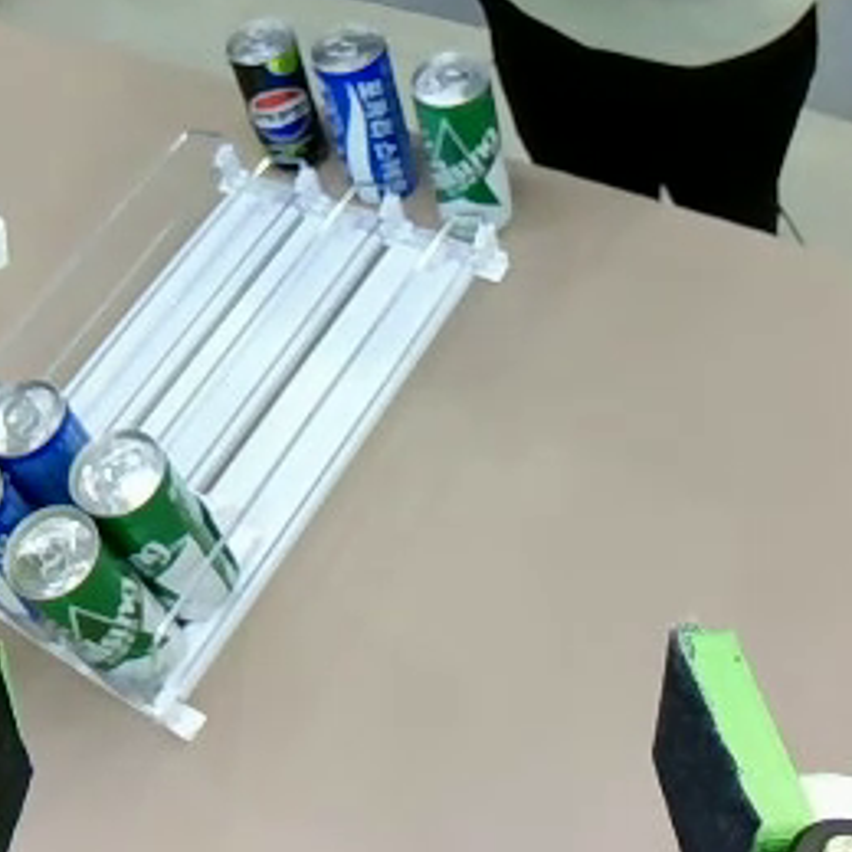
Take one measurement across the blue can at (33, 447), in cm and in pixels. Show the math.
Physical size ≈ 4.8 cm
Edge pixels: (6, 471), (73, 413)
Size in the image = √((73 − 6)² + (471 − 413)²) = 89 px
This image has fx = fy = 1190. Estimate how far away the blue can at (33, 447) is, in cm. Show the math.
Distance from the camera = focal length × physical size / size in the image = 1190 × 4.8 / 89 = 64.2 cm
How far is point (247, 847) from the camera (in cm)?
58.4
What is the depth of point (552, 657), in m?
0.620
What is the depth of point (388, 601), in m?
0.664
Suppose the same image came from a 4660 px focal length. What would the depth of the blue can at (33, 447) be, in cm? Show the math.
Distance from the camera = focal length × physical size / size in the image = 4660 × 4.8 / 89 = 251.3 cm
